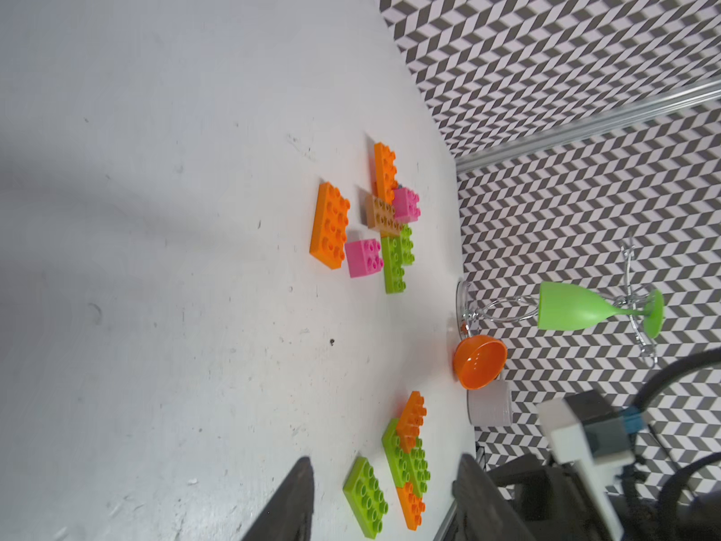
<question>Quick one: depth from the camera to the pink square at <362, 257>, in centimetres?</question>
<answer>Roughly 29.1 centimetres from the viewpoint.</answer>
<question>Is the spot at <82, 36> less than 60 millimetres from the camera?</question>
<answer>no</answer>
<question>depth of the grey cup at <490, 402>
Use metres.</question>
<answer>Looks like 0.629 metres.</answer>
